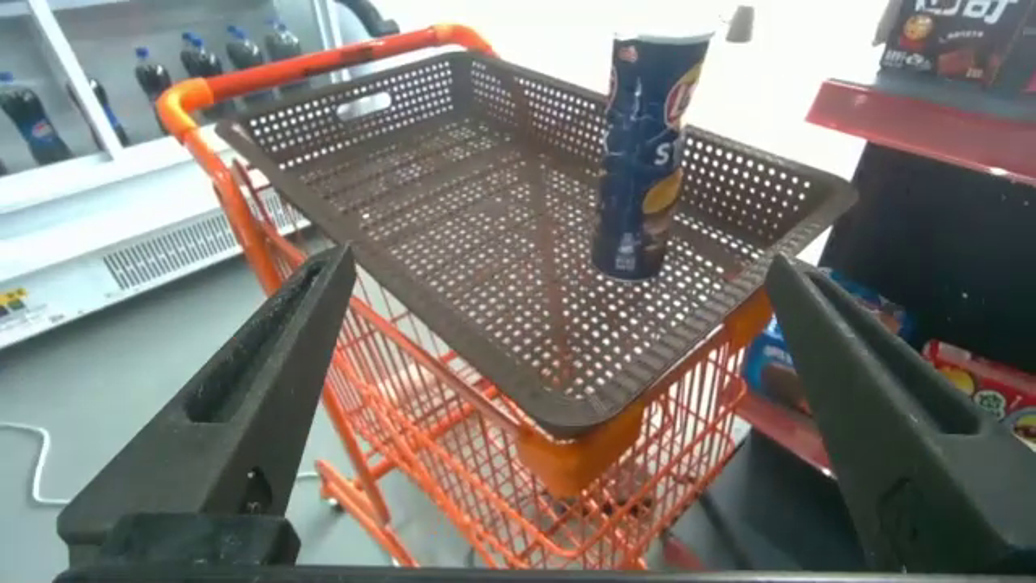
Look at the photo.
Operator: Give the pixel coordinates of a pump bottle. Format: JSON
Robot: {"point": null}
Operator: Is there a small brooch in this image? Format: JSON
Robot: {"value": false}
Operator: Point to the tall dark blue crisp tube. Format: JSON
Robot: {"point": [653, 162]}
